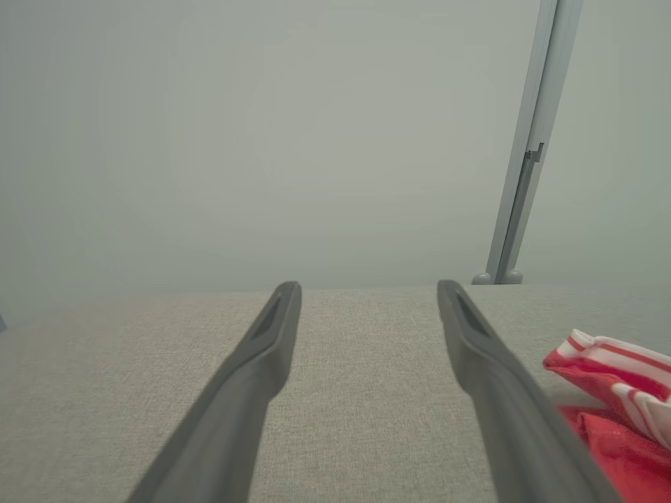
From the viewpoint of this photo, the spot at pixel (647, 200) is 0.637 m away.
Comparing the spot at pixel (556, 80) with the spot at pixel (100, 307), the object at greater depth is the spot at pixel (556, 80).
From where the picture was taken, the spot at pixel (364, 259) is about 0.660 m away.
From the lens, the spot at pixel (665, 54) is about 0.535 m away.
